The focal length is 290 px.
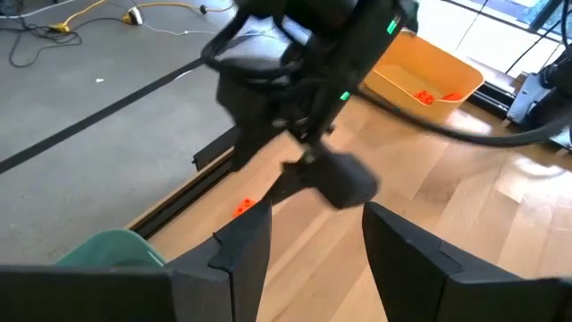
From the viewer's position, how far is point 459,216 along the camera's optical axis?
454 mm

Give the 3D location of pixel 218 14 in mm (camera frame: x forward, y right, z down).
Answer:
(2460, -599, -1275)

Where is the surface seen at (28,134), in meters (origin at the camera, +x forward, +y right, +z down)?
(1.515, -1.378, -0.155)

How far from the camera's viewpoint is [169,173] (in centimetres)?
143.9

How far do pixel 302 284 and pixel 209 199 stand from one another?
180mm

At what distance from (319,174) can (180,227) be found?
10.23 inches

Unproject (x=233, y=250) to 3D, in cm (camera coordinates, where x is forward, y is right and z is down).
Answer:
(6.7, -1.3, 2.0)

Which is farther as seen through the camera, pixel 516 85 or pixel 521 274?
pixel 516 85

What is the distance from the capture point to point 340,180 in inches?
8.65

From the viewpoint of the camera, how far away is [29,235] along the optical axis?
1188 millimetres

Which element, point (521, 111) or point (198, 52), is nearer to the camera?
point (521, 111)

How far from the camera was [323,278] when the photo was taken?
0.379 metres

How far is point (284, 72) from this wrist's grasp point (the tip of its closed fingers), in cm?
14.5

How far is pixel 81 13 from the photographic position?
7.464 ft

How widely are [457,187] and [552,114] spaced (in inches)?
10.20

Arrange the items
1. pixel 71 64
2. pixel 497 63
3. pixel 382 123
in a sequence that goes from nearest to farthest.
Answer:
1. pixel 382 123
2. pixel 497 63
3. pixel 71 64

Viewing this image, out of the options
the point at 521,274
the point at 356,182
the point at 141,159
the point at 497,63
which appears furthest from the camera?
the point at 141,159

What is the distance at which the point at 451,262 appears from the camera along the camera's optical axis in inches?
2.46

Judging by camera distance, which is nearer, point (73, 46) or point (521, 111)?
point (521, 111)

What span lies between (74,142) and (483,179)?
5.853ft

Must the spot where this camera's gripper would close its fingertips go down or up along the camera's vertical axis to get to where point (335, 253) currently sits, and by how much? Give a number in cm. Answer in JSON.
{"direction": "down", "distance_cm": 10.5}

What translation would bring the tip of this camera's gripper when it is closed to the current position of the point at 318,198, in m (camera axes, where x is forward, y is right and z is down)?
(0.343, 0.037, 0.034)

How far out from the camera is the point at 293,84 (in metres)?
0.218

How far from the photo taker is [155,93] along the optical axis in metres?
1.801

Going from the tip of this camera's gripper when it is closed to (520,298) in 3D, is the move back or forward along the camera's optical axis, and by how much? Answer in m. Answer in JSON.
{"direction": "back", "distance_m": 0.069}

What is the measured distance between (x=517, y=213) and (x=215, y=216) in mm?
479

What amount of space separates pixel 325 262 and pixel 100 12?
2.806 metres
